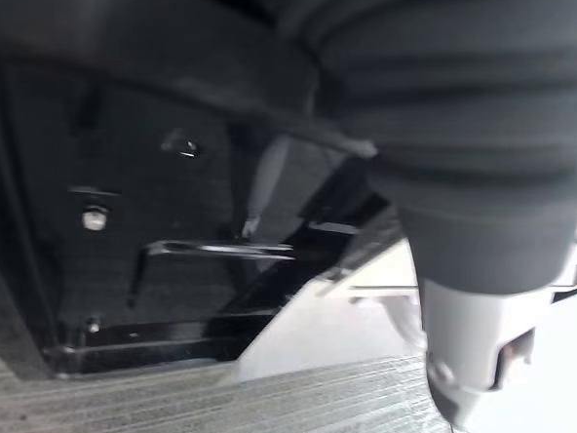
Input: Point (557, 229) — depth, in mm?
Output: 95
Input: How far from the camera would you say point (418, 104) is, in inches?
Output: 3.9
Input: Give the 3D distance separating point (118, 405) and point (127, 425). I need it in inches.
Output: 1.5
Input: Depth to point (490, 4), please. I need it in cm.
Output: 11.0
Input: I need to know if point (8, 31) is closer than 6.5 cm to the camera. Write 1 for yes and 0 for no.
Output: 0
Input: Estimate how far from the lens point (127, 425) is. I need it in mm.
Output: 496
